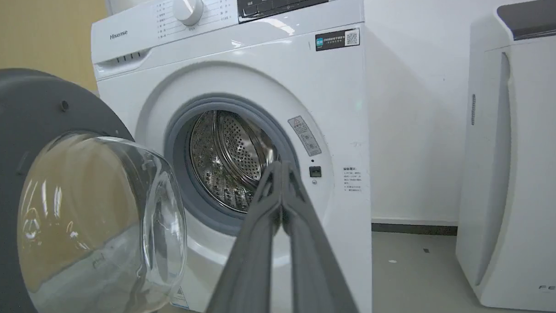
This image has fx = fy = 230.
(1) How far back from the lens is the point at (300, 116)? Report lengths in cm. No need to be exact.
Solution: 42 centimeters.
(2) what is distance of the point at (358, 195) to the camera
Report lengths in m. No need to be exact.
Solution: 0.41 meters.
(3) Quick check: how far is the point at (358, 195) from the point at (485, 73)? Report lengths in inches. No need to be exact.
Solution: 17 inches.
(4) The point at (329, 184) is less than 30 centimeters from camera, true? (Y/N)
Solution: N.
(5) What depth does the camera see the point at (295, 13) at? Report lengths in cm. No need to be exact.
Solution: 36 centimeters.
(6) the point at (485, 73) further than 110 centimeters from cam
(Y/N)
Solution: N.
